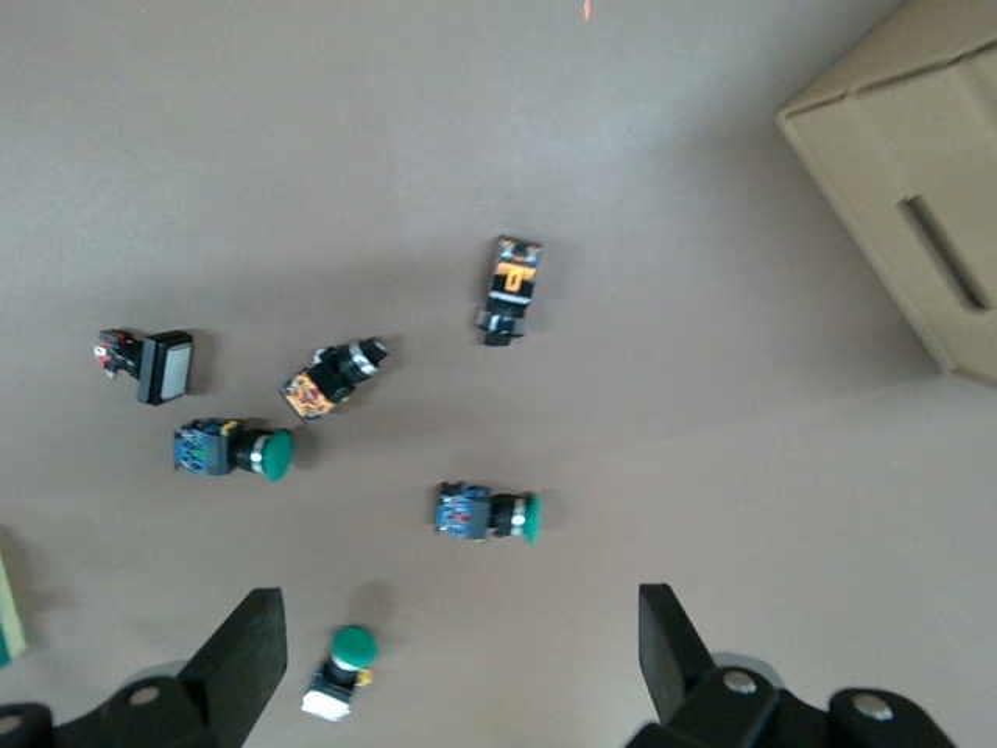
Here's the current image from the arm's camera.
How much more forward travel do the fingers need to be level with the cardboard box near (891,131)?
0.172 m
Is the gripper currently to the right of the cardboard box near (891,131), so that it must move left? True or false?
False
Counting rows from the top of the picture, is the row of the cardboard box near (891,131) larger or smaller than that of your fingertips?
Smaller
